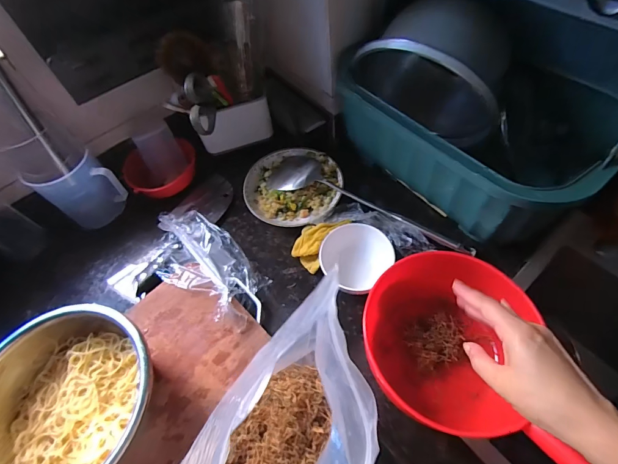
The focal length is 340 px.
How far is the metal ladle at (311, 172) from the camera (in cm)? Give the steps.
Edge pixels: (267, 180), (475, 250)
Real size ≈ 37.9 cm
Size in pixels = √((475 - 267)² + (250 - 180)²) = 219 px
Distance = focal length × real size / size in pixels = 340 × 37.9 / 219 = 58.8 cm
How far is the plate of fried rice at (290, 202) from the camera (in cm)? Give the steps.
Edge pixels: (243, 183), (344, 183)
Real size ≈ 18.8 cm
Size in pixels = 344 - 243 = 101 px
Distance = focal length × real size / size in pixels = 340 × 18.8 / 101 = 63.3 cm
